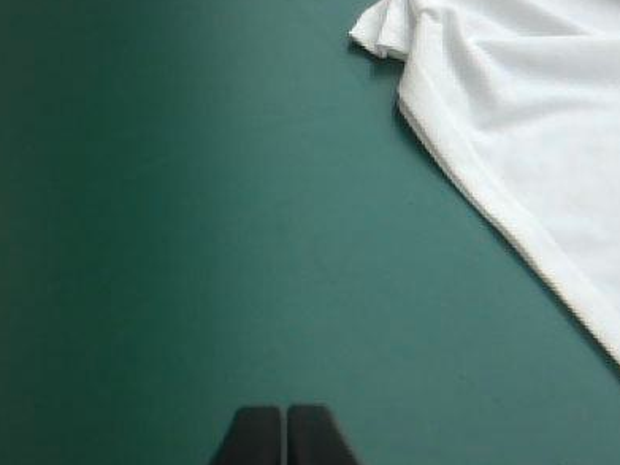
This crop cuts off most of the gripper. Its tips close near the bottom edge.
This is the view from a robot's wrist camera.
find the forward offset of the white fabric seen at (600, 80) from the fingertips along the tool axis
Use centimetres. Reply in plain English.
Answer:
In the gripper's forward direction, the gap from the tips to the white fabric seen at (600, 80) measures 39.5 centimetres.
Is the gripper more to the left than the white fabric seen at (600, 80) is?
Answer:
Yes
